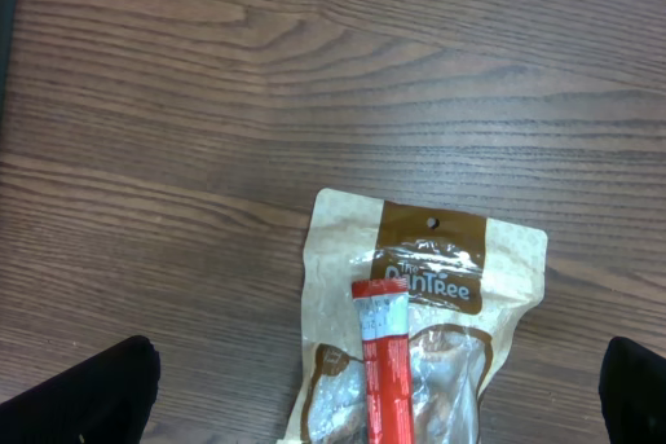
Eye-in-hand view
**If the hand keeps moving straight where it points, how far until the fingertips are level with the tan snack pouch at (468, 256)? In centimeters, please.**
15.7 centimeters

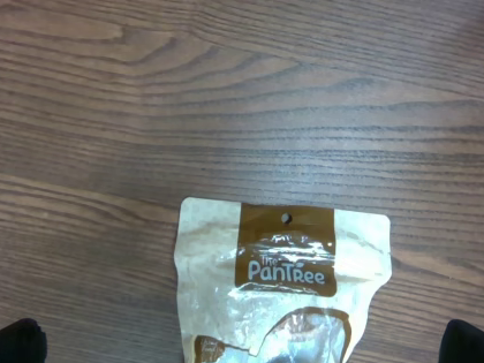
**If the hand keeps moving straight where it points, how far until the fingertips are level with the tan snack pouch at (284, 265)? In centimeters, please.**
14.6 centimeters

